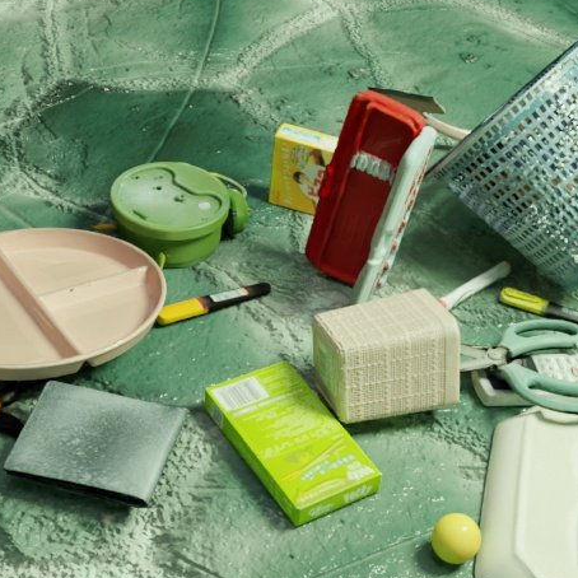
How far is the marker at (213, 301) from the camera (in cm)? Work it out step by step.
Opposite edges: (156, 318), (271, 285)
Physical span parallel to the image plane: about 11.5 cm
Span in the image = sqrt((271 - 156)^2 + (318 - 285)^2) = 120 px
Focal length: about 1170 px
Distance = focal length * physical span / span in the image = 1170 * 11.5 / 120 = 112.1 cm
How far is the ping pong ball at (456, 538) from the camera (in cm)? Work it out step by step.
Opposite edges: (456, 512), (456, 565)
Physical span parallel to the image plane: about 4.2 cm
Span in the image = 565 - 512 = 53 px
Distance = focal length * physical span / span in the image = 1170 * 4.2 / 53 = 92.7 cm
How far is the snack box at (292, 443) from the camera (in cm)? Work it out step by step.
Opposite edges: (240, 375), (341, 506)
Physical span parallel to the image plane: about 14.2 cm
Span in the image = sqrt((341 - 240)^2 + (506 - 375)^2) = 165 px
Distance = focal length * physical span / span in the image = 1170 * 14.2 / 165 = 100.7 cm
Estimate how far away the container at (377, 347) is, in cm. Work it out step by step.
Opposite edges: (314, 368), (461, 343)
Physical span parallel to the image plane: about 13.3 cm
Span in the image = sqrt((461 - 314)^2 + (368 - 343)^2) = 149 px
Distance = focal length * physical span / span in the image = 1170 * 13.3 / 149 = 104.4 cm
